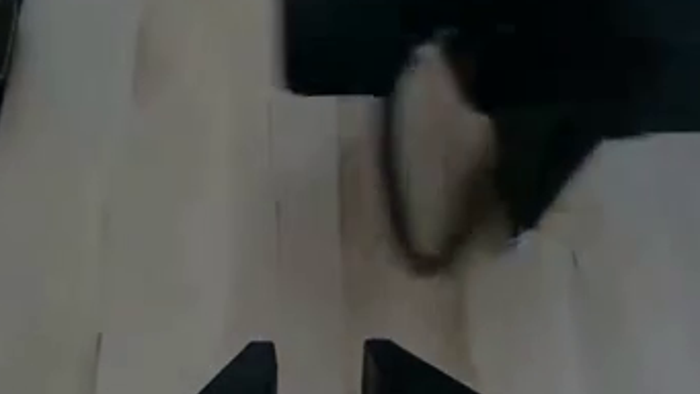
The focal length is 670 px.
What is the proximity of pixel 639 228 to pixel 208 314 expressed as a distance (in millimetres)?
183

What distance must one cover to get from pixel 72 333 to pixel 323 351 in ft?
0.316

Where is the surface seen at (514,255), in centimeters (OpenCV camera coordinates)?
(6.5, 2.4, 28.5)

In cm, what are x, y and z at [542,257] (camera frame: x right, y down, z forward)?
(7.7, 2.5, 28.6)

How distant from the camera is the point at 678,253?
0.974 feet

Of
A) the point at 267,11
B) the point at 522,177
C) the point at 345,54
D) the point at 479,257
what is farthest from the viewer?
the point at 267,11

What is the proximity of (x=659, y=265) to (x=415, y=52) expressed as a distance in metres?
0.154

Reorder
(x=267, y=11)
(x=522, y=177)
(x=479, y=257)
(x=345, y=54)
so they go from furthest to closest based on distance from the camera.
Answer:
(x=267, y=11) > (x=479, y=257) > (x=522, y=177) > (x=345, y=54)

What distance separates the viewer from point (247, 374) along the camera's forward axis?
0.087 metres

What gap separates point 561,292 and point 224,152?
0.488 feet

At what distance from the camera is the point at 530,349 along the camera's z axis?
26.8cm

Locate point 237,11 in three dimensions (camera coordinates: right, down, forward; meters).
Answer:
(-0.054, -0.087, 0.316)

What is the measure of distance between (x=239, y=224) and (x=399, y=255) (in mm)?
66

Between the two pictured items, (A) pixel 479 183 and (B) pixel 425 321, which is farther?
(A) pixel 479 183

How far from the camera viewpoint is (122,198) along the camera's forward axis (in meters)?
0.267

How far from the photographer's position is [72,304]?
24.5 centimetres

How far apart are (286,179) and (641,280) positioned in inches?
5.90

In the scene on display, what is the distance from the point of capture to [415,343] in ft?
0.859

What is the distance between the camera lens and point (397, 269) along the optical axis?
274 mm

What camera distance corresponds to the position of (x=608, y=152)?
31.3 cm

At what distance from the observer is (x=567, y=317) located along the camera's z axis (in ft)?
0.908

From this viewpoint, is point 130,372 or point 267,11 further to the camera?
point 267,11

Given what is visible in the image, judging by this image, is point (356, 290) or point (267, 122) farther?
point (267, 122)
